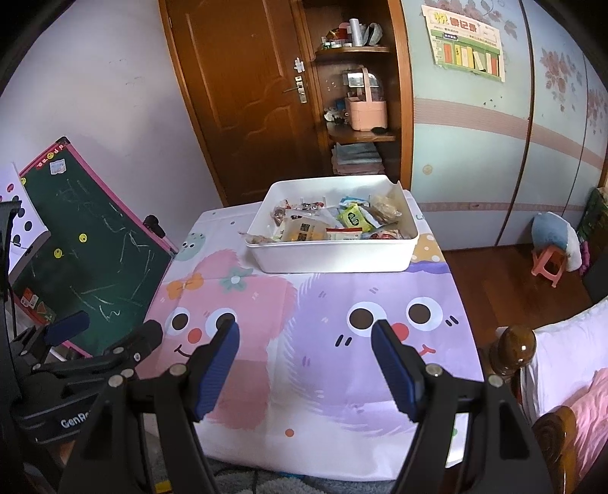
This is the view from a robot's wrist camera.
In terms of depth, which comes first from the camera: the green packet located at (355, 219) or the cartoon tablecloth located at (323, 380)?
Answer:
the cartoon tablecloth
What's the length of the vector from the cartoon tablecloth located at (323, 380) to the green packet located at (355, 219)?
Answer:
30.6 cm
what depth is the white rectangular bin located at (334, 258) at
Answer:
42.8 cm
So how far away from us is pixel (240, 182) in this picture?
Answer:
169.5 cm
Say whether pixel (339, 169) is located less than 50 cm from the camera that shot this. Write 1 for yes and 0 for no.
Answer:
0
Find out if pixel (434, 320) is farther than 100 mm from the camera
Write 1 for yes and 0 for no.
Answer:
1
